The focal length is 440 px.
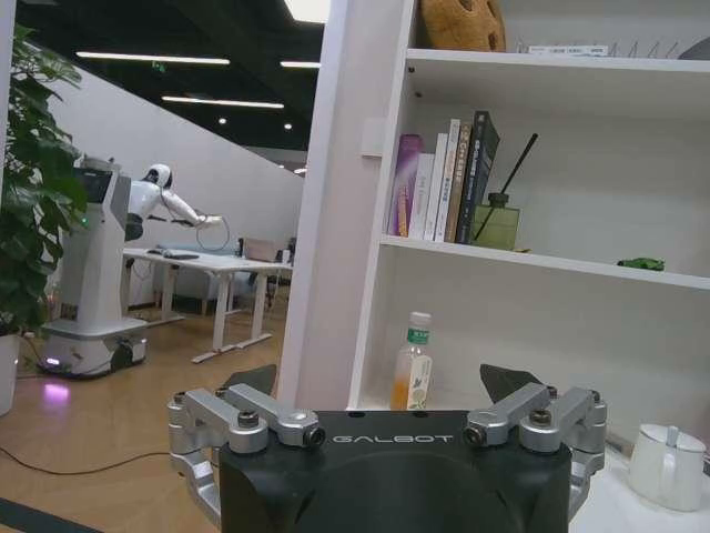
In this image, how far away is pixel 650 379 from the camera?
3.096 ft

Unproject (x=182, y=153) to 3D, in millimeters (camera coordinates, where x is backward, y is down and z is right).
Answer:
(-4868, -1328, -1943)

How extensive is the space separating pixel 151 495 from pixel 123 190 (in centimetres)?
180.3

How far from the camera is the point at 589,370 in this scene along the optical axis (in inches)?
38.28

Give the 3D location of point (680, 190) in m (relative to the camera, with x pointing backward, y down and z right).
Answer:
(-0.915, -0.174, 0.685)

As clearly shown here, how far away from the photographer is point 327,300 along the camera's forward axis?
112.3 cm

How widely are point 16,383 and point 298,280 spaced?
229.3cm

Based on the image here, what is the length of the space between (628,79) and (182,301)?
473.2 cm

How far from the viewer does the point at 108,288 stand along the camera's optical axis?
8.782 feet

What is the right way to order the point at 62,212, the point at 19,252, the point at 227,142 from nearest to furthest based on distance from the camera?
1. the point at 19,252
2. the point at 62,212
3. the point at 227,142

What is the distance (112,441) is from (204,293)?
267.9 cm

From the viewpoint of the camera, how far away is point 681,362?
92.9cm

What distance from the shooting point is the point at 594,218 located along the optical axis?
95.6 centimetres

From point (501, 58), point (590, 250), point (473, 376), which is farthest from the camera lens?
point (473, 376)

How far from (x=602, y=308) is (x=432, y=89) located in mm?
607

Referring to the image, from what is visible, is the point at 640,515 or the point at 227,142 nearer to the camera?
the point at 640,515

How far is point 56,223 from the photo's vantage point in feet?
6.889

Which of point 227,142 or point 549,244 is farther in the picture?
point 227,142

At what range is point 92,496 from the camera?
163.1 centimetres

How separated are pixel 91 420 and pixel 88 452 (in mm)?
324

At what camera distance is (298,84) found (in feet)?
22.138

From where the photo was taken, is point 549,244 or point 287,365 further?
point 287,365

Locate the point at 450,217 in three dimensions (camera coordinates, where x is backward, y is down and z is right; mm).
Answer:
(-846, -107, 183)
